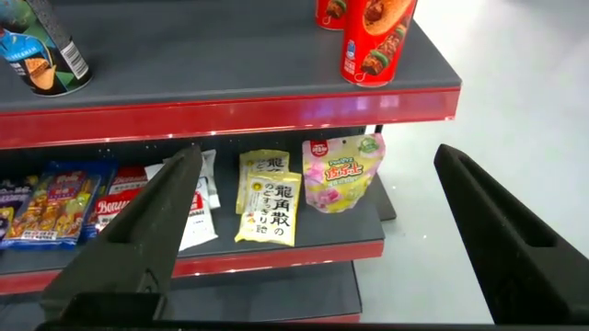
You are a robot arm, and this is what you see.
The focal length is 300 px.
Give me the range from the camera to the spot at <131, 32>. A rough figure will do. Approximately 0.46 m.
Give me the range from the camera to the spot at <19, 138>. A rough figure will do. Approximately 0.34 m.
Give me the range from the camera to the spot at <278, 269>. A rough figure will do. Approximately 1.05 m.
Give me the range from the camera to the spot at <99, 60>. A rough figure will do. Approximately 0.40 m.
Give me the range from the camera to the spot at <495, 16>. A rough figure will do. Approximately 2.40 m.
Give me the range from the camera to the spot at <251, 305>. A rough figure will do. Approximately 1.00 m.
